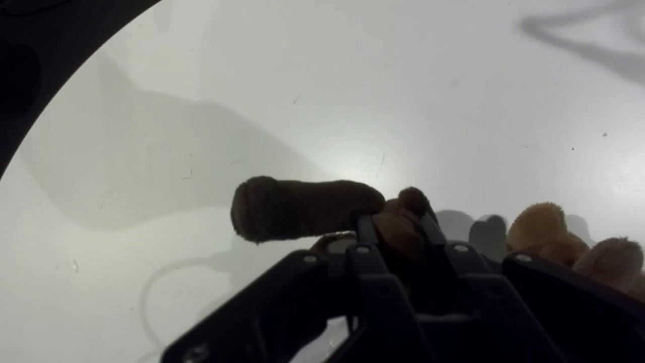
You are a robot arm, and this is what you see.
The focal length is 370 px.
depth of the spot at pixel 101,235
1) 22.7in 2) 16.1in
2)
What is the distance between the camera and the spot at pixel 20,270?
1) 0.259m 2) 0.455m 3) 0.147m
2)
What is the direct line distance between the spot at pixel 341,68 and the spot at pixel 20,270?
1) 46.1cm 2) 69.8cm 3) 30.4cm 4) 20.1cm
1)
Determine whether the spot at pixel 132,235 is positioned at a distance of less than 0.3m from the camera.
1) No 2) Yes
1)
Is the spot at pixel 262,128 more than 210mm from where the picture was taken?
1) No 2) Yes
2)
